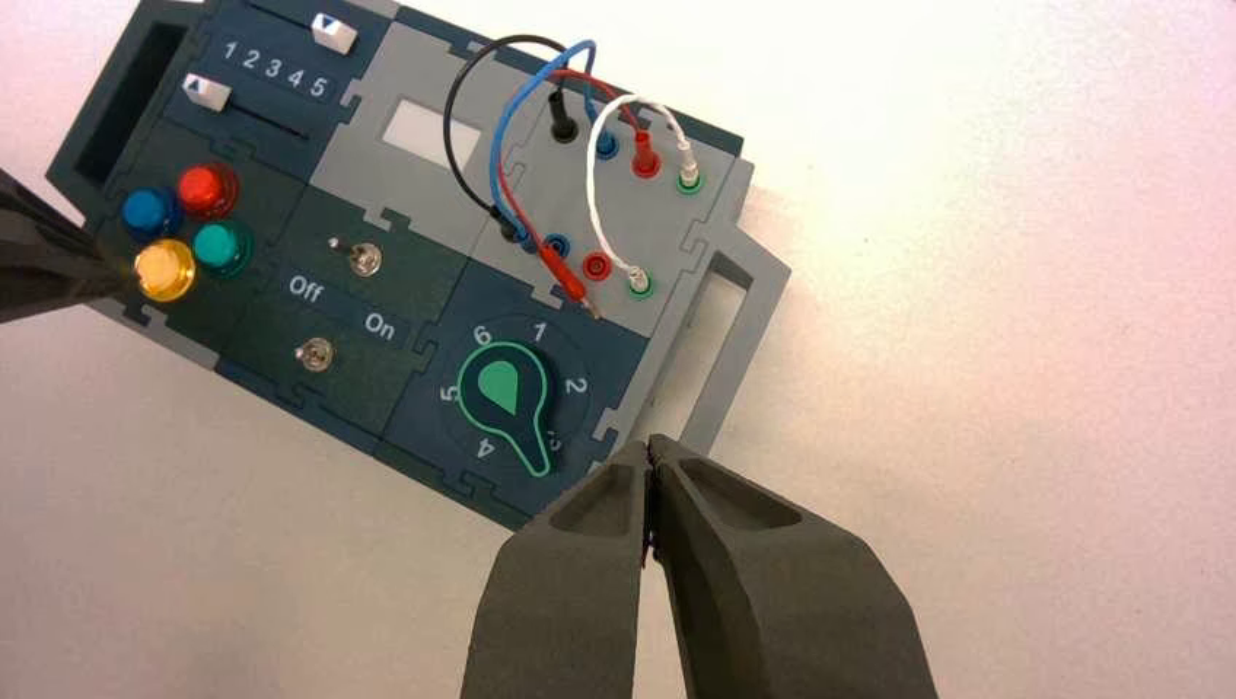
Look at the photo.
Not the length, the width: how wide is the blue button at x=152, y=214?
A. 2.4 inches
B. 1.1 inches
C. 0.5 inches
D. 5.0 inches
B
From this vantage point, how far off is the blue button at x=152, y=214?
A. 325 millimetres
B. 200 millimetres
A
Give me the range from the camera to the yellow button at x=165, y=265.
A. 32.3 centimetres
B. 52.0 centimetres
A
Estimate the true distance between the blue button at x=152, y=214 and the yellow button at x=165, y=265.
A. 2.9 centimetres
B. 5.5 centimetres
A
